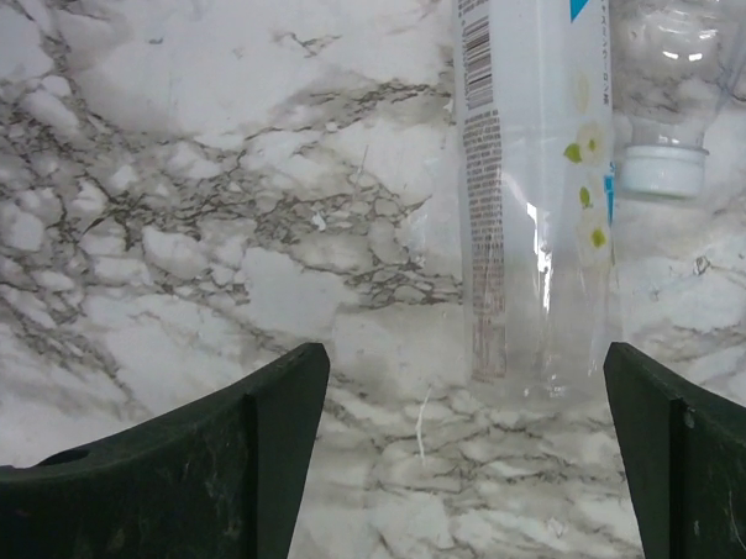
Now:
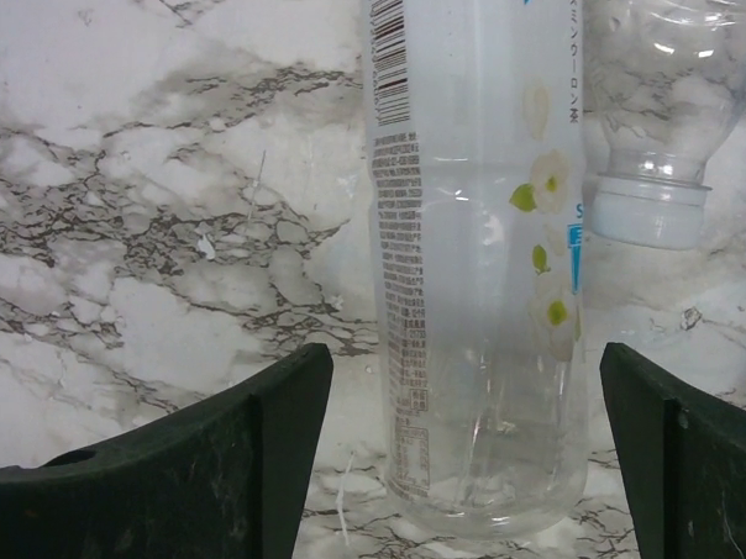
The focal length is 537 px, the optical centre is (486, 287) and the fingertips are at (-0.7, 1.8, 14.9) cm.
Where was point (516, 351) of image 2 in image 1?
[569, 264]
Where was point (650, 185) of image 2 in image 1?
[663, 149]
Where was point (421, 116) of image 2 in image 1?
[501, 97]
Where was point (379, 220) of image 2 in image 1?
[467, 177]
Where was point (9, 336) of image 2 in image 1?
[161, 297]
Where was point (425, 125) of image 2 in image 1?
[504, 103]
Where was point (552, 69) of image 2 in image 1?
[590, 67]
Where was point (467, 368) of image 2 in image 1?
[533, 278]
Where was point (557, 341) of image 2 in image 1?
[598, 259]
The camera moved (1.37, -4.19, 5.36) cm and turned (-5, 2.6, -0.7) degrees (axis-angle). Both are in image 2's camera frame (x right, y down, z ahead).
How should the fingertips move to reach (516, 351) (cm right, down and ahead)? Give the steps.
Same point in image 1: (569, 264)
Lens distortion: small
Without the rotation = (569, 264) rotated by (5, -2.6, 0.7) degrees = (545, 218)
Disparity in y = 218 - 351 = -133 px
Pixels from centre = 218 - 287 = -69 px
Depth = (focal length * move down - pixels from centre * move ahead) / disparity = (537 * (-4.19) - (-69) * 5.36) / (-133) = (-2250.03 - (-369.84)) / (-133) = -1880.19 / (-133) = 14.1 cm
Right of the camera = (x - centre x) * depth / focal length = (516 - 486) * 14.1 / 537 = 0.8 cm
Down from the camera = (y - centre y) * depth / focal length = (351 - 287) * 14.1 / 537 = 1.7 cm
From the fingertips = (right, down, depth) - fingertips = (0.8, 1.7, 14.1) - (-0.7, 1.8, 14.9) = (1.5, -0.1, -0.8) cm
Between the fingers? yes
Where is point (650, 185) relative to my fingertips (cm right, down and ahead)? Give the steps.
Same point in image 1: (663, 149)
Lens distortion: small
Without the rotation = (663, 149) rotated by (5, -2.6, 0.7) degrees = (643, 102)
Disparity in y = 102 - 185 = -83 px
Pixels from centre = 102 - 287 = -185 px
Depth = (focal length * move down - pixels from centre * move ahead) / disparity = (537 * (-4.19) - (-185) * 5.36) / (-83) = (-2250.03 - (-991.6)) / (-83) = -1258.43 / (-83) = 15.2 cm
Right of the camera = (x - centre x) * depth / focal length = (650 - 486) * 15.2 / 537 = 4.6 cm
Down from the camera = (y - centre y) * depth / focal length = (185 - 287) * 15.2 / 537 = -2.9 cm
From the fingertips = (right, down, depth) - fingertips = (4.6, -2.9, 15.2) - (-0.7, 1.8, 14.9) = (5.3, -4.7, 0.3) cm
Between the fingers? no
